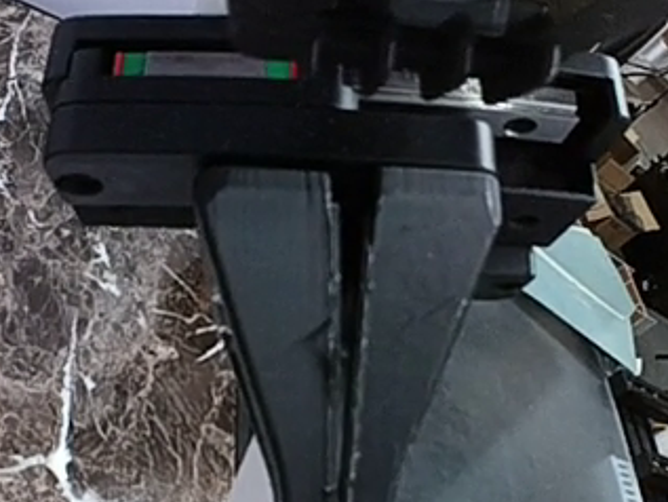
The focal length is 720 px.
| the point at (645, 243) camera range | 3.468 metres. |
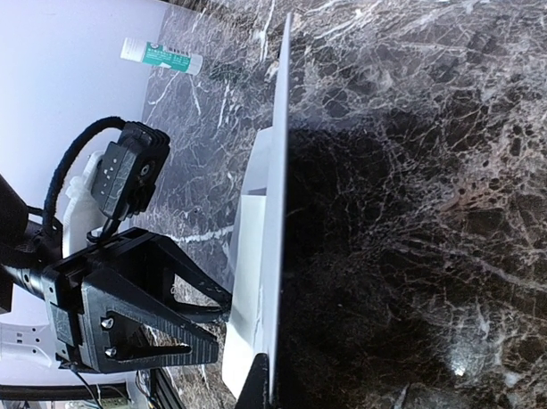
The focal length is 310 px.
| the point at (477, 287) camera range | 0.081 metres. |
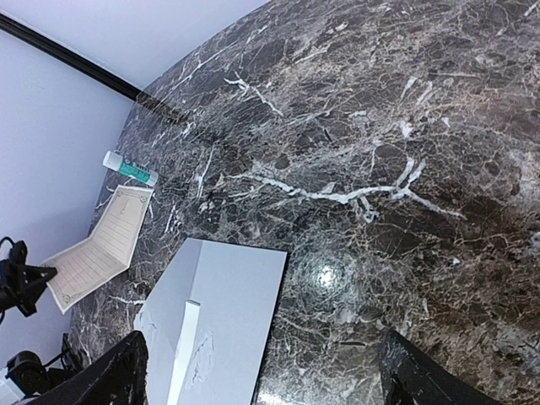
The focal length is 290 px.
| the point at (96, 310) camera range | 0.455 metres. |
